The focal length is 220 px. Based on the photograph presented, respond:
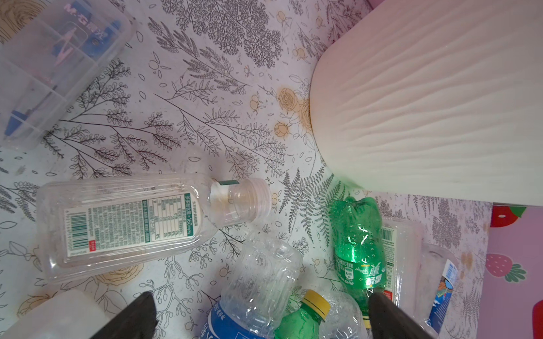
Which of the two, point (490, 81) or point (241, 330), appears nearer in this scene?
point (490, 81)

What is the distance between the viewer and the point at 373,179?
0.905 ft

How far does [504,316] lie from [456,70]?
31.72 inches

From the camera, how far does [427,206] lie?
476 mm

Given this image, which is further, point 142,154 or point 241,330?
point 142,154

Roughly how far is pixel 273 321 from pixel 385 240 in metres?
0.200

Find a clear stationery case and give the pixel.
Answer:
(36, 59)

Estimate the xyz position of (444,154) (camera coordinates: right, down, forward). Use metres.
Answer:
(0.145, -0.011, 0.190)

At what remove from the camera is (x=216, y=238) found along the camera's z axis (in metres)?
0.228

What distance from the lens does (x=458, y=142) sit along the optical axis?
0.178m

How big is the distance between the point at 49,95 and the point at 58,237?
0.099m

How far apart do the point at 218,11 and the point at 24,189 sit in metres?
0.231

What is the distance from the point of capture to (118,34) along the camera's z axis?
0.592ft

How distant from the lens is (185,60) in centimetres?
22.1

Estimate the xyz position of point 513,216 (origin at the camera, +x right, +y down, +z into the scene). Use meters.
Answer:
(0.752, 0.138, 0.705)

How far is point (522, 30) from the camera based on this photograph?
0.450 ft

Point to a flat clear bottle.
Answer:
[121,223]

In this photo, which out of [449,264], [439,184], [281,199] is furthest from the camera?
[449,264]

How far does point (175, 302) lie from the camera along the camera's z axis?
20.1 centimetres
